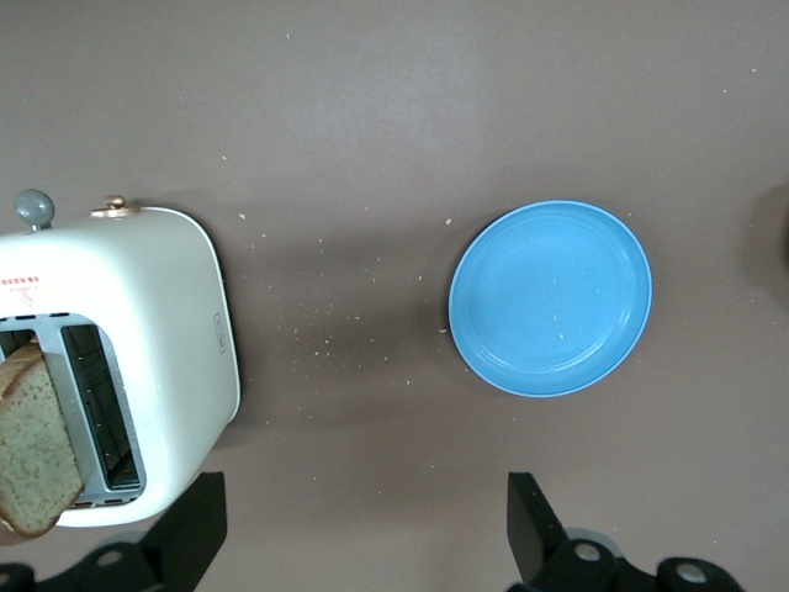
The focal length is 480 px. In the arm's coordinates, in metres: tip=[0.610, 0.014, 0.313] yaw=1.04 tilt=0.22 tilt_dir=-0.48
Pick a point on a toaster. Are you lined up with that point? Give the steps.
Toaster: at (116, 289)
Where the gripper would land: (383, 265)
Offset right in the image: about -0.173 m
Offset up in the image: about 0.025 m (as if seen from straight overhead; perspective puts the point's pixel below the landing spot)
Image right, in the arm's axes = (cos(yaw), sin(yaw)) = (cos(1.04), sin(1.04)) = (0.506, 0.862)
Image up, in the arm's axes = (-sin(yaw), cos(yaw)) = (-0.862, 0.506)
Move = offset right * image right + offset up * image up = -0.173 * (0.506, 0.862) + 0.025 * (-0.862, 0.506) = (-0.109, -0.136) m
Target = tip + move = (0.610, 0.014) + (-0.109, -0.136) = (0.501, -0.122) m
Distance to move = sqrt((-0.109)^2 + (-0.136)^2) = 0.174 m
Lined up (within 0.02 m)? 0.174 >= 0.02, so no
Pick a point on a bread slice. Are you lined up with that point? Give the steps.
Bread slice: at (40, 475)
Where the gripper would land: (383, 265)
Offset right in the image: about -0.222 m
Offset up in the image: about -0.088 m
Image right, in the arm's axes = (cos(yaw), sin(yaw)) = (cos(1.04), sin(1.04)) = (0.506, 0.862)
Image up, in the arm's axes = (-sin(yaw), cos(yaw)) = (-0.862, 0.506)
Move = offset right * image right + offset up * image up = -0.222 * (0.506, 0.862) + (-0.088) * (-0.862, 0.506) = (-0.036, -0.236) m
Target = tip + move = (0.610, 0.014) + (-0.036, -0.236) = (0.574, -0.222) m
Distance to move = sqrt((-0.036)^2 + (-0.236)^2) = 0.239 m
Lined up (within 0.02 m)? 0.239 >= 0.02, so no
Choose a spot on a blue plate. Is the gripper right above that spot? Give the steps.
Blue plate: at (551, 290)
Where the gripper would land: (383, 265)
Offset right in the image: about 0.167 m
Offset up in the image: about -0.027 m
Image right, in the arm's axes = (cos(yaw), sin(yaw)) = (cos(1.04), sin(1.04)) = (0.506, 0.862)
Image up, in the arm's axes = (-sin(yaw), cos(yaw)) = (-0.862, 0.506)
Move = offset right * image right + offset up * image up = 0.167 * (0.506, 0.862) + (-0.027) * (-0.862, 0.506) = (0.108, 0.130) m
Target = tip + move = (0.610, 0.014) + (0.108, 0.130) = (0.718, 0.144) m
Distance to move = sqrt(0.108^2 + 0.130^2) = 0.169 m
Lined up (within 0.02 m)? 0.169 >= 0.02, so no
